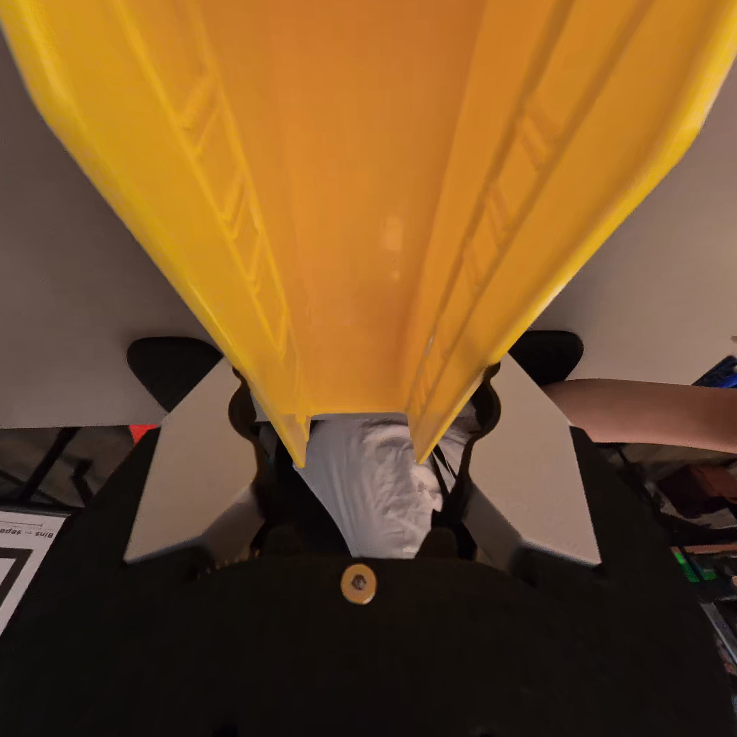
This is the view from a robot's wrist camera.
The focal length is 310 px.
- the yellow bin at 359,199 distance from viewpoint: 16.4 cm
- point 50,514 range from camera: 69.5 cm
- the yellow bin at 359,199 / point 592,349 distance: 45.1 cm
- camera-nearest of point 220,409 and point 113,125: Point 113,125
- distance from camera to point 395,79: 13.0 cm
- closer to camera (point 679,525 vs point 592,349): Point 592,349
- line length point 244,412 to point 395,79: 14.8 cm
